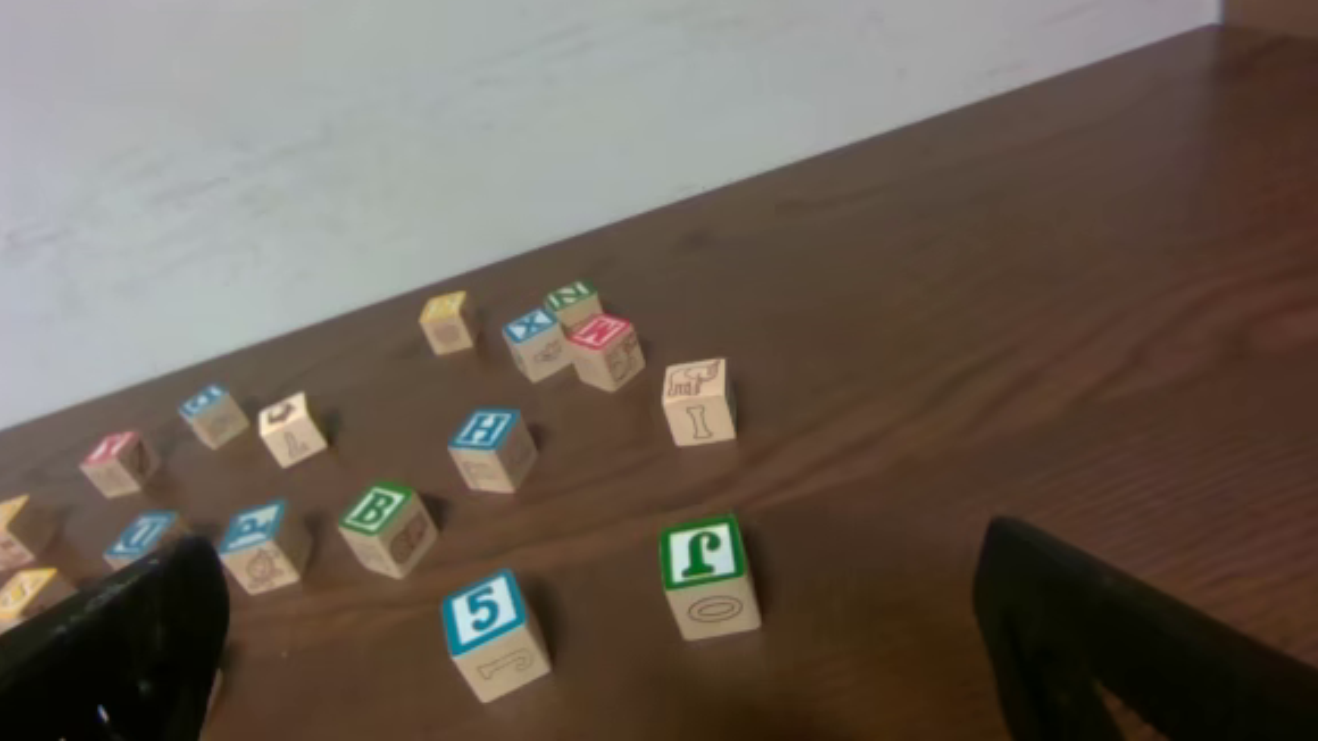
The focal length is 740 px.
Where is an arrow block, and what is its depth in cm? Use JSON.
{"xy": [292, 437], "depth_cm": 45.0}
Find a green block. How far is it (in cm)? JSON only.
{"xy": [701, 546], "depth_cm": 27.2}
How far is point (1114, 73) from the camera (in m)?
0.576
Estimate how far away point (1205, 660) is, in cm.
6.2
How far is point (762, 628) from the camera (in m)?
0.270
